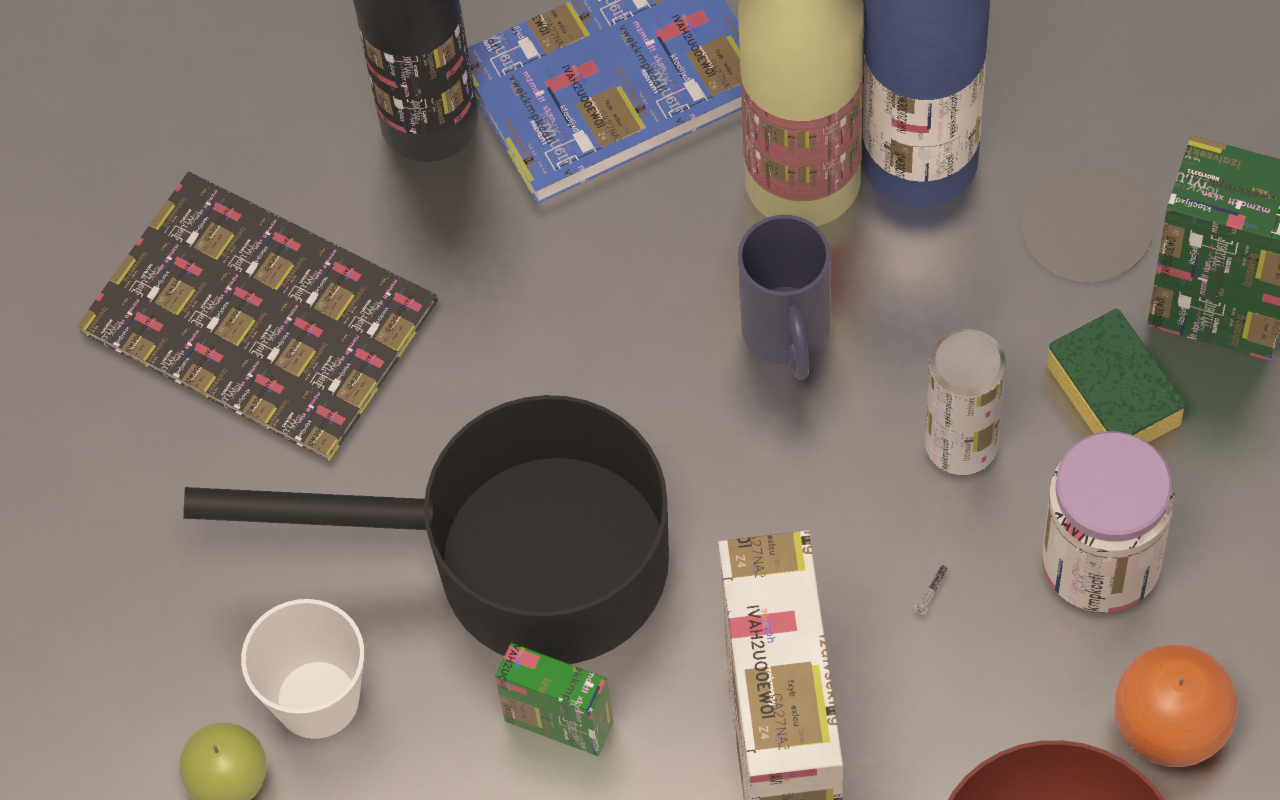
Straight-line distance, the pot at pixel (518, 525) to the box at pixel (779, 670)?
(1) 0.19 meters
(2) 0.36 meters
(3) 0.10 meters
2
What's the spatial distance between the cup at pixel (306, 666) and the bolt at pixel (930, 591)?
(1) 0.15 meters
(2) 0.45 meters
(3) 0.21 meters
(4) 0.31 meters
2
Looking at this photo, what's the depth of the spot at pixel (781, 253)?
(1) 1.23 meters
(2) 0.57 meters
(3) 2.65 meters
3
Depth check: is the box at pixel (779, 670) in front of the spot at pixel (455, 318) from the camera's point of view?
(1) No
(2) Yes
2
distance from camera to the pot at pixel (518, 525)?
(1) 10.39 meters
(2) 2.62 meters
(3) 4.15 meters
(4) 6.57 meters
2
